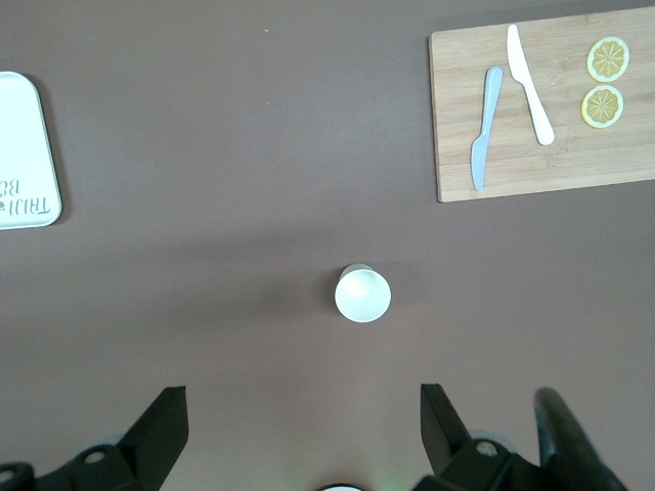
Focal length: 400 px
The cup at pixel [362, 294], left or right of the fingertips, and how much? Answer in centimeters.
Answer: Close to 6.0 cm to the right.
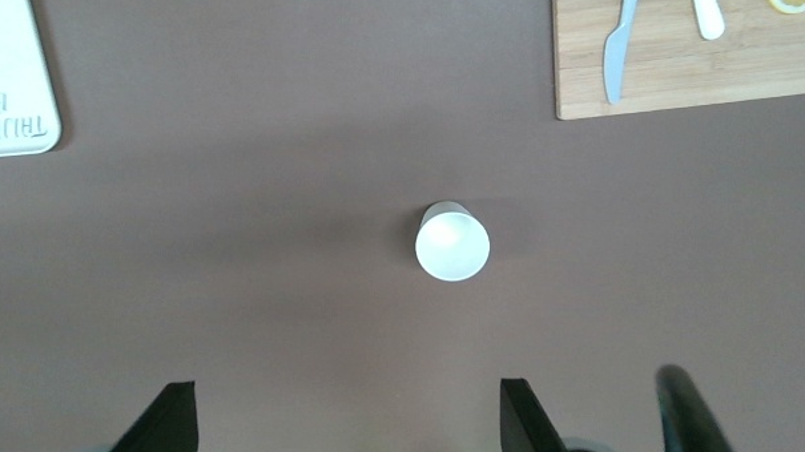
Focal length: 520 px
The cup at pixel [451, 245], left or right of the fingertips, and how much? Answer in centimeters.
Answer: Close to 8.7 cm to the right.
